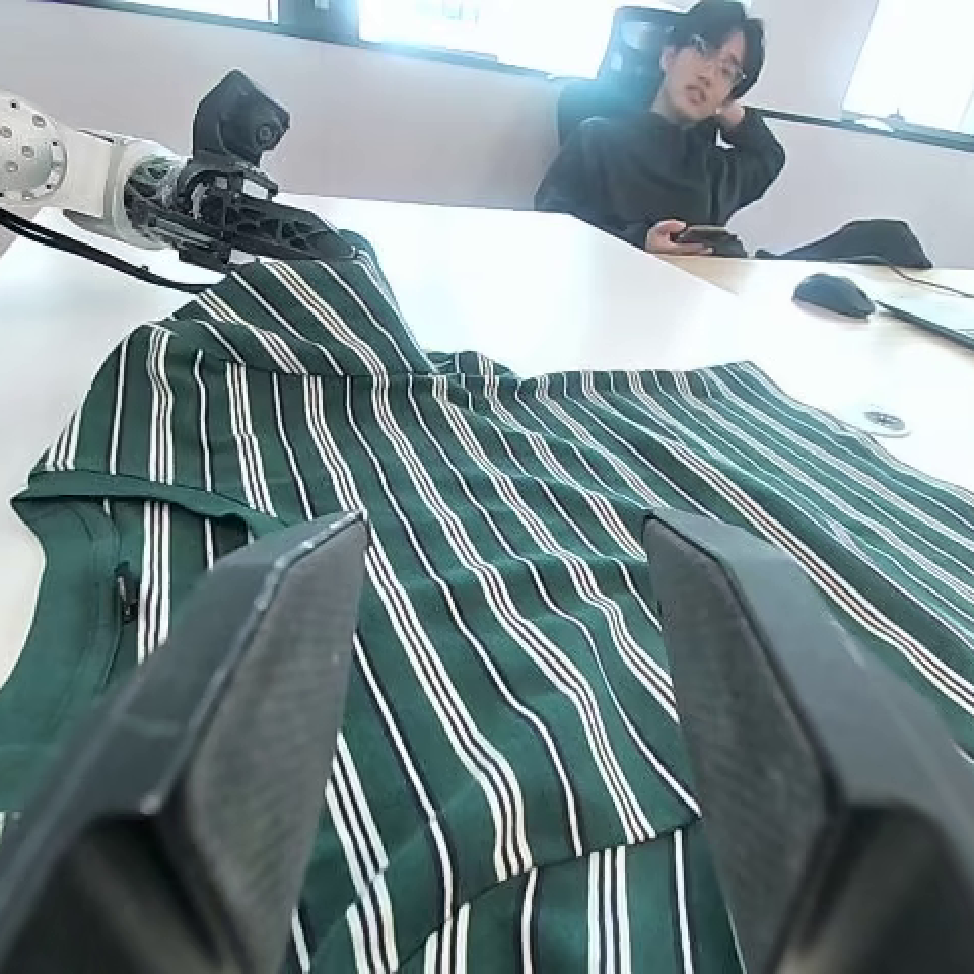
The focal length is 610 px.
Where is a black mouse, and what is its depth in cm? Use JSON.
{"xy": [830, 293], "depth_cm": 75.0}
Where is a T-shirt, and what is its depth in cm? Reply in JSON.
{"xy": [510, 826], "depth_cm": 15.5}
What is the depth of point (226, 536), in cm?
25.4
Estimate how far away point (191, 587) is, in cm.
22.6
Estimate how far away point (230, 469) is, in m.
0.30
